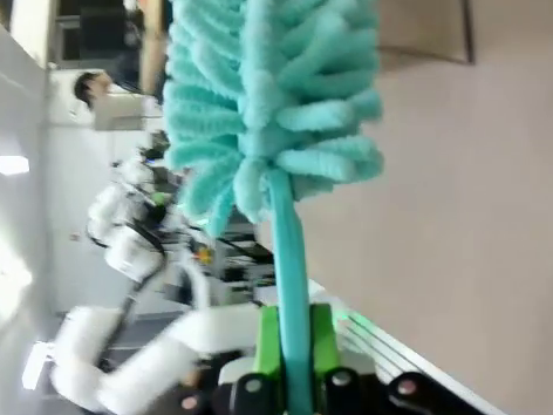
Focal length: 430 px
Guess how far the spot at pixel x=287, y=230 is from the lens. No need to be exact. 13 centimetres.
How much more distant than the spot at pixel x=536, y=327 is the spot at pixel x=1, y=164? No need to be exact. 321 centimetres.
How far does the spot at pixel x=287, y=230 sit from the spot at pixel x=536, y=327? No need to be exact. 36 centimetres.
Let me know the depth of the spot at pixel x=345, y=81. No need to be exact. 14 centimetres.
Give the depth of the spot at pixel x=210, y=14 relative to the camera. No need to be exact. 14 centimetres.
